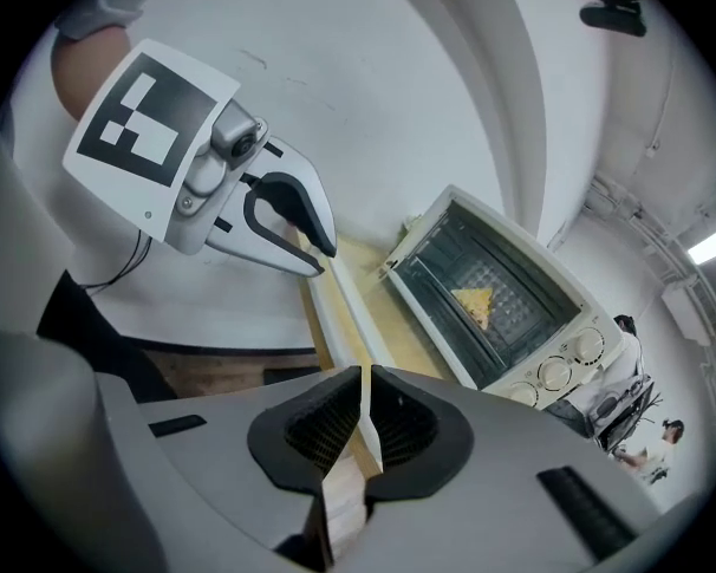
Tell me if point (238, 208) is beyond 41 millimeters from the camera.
yes
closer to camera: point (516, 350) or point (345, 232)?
Point (516, 350) is the nearer one.
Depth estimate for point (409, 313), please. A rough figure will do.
It's roughly 384 millimeters from the lens.
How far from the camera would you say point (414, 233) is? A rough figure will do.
Approximately 390 millimeters.
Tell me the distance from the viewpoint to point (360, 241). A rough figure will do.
Its depth is about 572 millimeters.
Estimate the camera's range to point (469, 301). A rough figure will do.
Somewhere near 330 millimeters.
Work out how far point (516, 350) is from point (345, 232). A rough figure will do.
Close to 531 millimeters.
